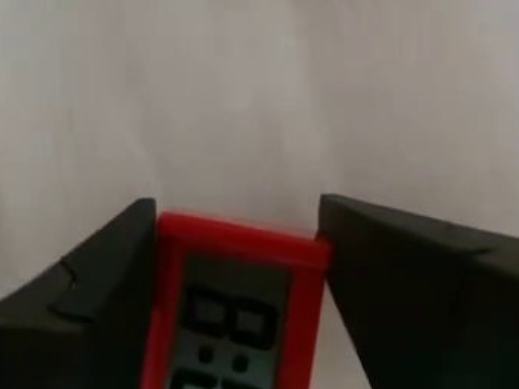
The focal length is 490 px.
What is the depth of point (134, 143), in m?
0.140
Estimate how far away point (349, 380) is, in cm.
13.1
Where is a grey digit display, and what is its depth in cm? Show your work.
Pixel: (220, 376)
Edges: (177, 331), (280, 349)
Size in the image = √((280 − 177)² + (349 − 331)²) = 105 px
Real size ≈ 1.9 cm
Depth = focal length × real size ÷ size in the image = 490 × 1.9 ÷ 105 = 8.9 cm
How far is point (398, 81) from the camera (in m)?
0.136
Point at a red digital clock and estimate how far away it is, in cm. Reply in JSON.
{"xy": [240, 272], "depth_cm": 9.1}
